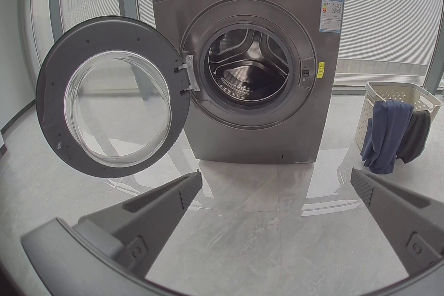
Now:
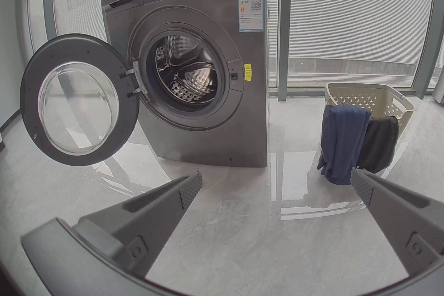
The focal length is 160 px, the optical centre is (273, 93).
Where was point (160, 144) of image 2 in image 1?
[204, 145]
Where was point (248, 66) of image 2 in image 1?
[321, 64]
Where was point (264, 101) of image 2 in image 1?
[328, 98]
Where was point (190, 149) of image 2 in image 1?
[240, 149]
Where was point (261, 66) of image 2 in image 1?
[333, 65]
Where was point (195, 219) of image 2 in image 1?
[254, 221]
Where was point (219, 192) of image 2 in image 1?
[273, 191]
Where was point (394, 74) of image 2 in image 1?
[408, 74]
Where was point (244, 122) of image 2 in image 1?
[306, 118]
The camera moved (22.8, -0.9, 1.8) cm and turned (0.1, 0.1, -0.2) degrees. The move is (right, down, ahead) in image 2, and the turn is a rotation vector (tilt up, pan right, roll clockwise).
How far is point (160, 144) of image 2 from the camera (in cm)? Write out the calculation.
In image 1: (204, 145)
Lens distortion: too large to triangulate
Estimated depth ≈ 64.9 cm
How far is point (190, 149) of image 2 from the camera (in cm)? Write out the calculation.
In image 1: (240, 149)
Lens distortion: too large to triangulate
Estimated depth ≈ 65.1 cm
